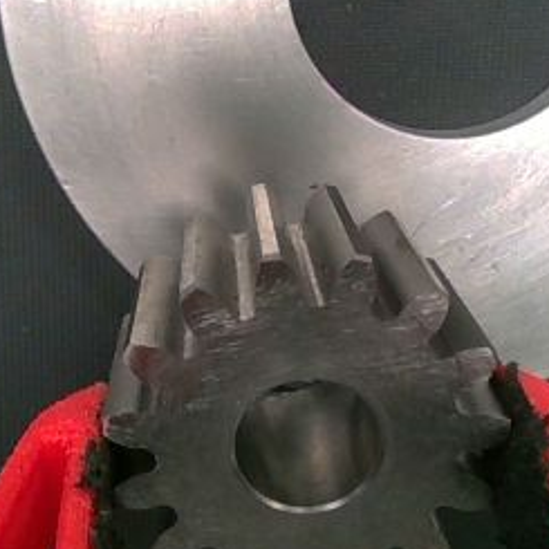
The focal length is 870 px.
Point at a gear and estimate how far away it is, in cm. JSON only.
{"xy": [301, 375], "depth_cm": 8.4}
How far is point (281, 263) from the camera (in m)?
0.08
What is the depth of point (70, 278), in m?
0.14
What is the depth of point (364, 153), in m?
0.13
